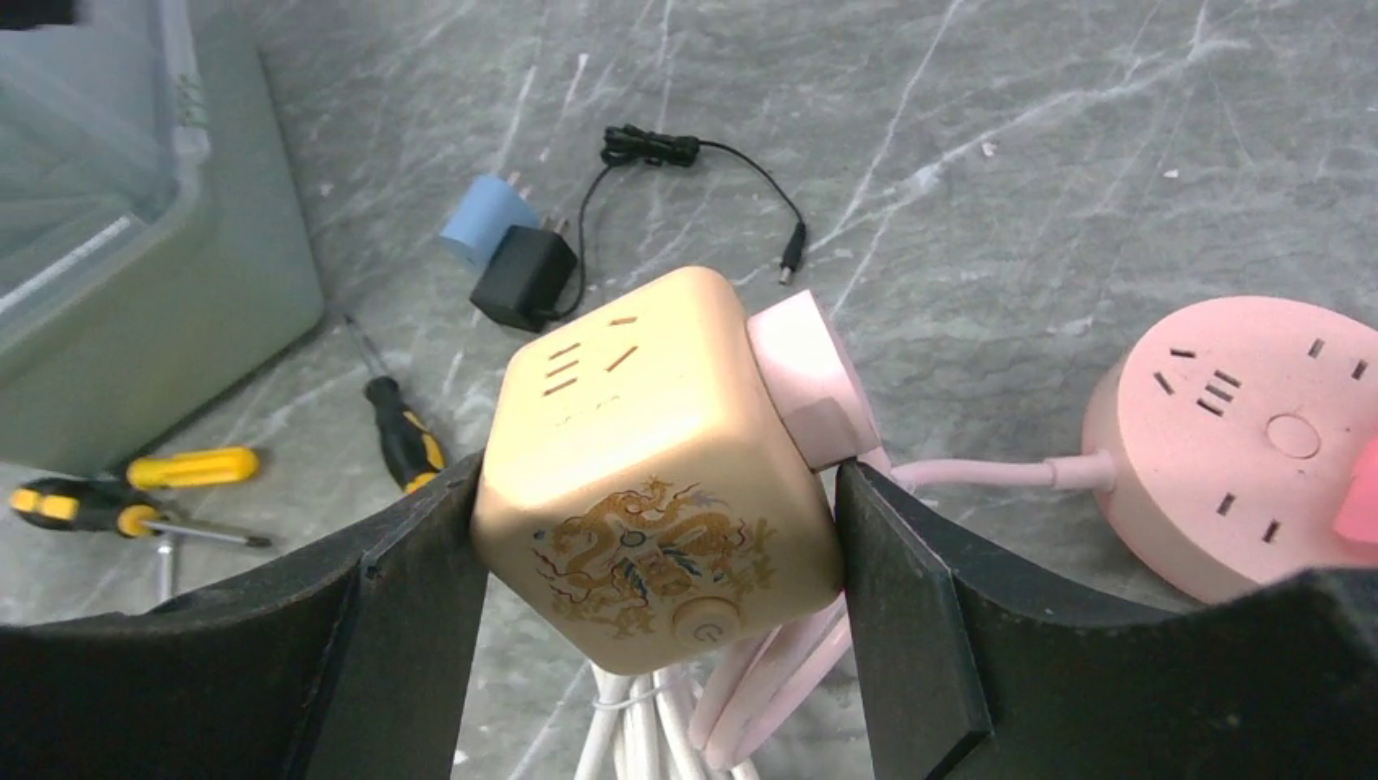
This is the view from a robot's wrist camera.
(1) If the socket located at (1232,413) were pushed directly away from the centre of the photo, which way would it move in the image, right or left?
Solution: Right
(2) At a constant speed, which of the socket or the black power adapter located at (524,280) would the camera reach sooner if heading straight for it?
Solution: The socket
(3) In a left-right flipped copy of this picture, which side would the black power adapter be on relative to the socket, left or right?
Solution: Right
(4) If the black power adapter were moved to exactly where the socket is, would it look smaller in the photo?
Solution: No
